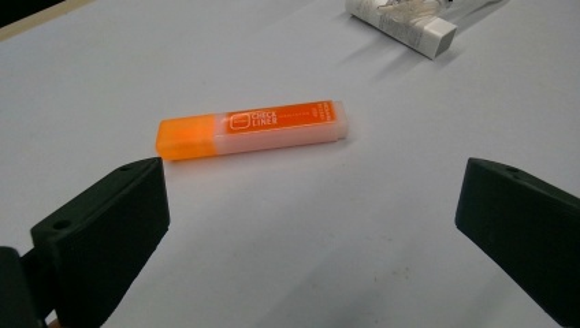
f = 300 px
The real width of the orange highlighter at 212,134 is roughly 2.6 cm.
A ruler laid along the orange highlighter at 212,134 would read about 11.5 cm.
